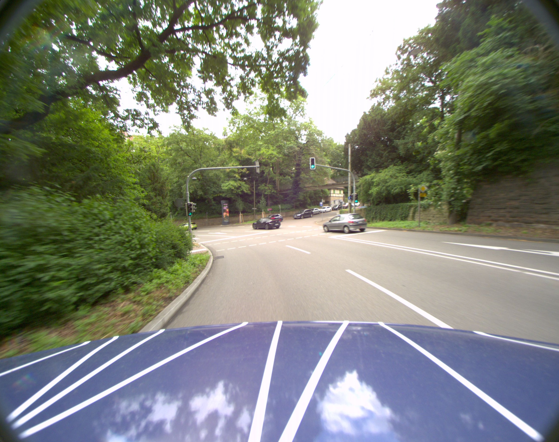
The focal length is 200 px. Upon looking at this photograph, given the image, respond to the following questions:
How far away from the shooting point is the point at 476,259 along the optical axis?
5917 mm

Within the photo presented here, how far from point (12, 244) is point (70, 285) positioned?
85cm

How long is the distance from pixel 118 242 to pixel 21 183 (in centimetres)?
583

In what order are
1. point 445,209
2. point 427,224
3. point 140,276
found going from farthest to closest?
point 427,224 → point 445,209 → point 140,276

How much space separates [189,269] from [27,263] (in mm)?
3984

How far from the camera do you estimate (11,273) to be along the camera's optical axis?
2.54 meters

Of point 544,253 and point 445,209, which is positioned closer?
point 544,253

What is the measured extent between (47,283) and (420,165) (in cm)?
2773

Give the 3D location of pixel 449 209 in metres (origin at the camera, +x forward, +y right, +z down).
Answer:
(11.86, 10.24, -0.81)

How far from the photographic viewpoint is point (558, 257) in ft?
18.7

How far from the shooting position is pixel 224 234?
2456 centimetres

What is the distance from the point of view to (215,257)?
411 inches

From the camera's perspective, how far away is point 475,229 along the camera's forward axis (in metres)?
9.78

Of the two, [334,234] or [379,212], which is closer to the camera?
[334,234]

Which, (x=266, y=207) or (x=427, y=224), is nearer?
(x=427, y=224)

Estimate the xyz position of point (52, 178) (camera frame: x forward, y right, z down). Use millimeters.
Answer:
(6456, -7519, -1478)

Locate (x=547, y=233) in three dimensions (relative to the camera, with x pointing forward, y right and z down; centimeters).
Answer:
(788, 1070, 41)

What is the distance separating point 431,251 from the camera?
24.4 ft

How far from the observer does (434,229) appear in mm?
11597

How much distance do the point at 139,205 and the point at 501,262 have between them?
16.6 metres

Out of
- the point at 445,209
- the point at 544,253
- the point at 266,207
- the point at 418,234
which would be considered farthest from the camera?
the point at 266,207

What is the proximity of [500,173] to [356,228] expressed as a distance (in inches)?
286

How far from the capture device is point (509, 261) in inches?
221
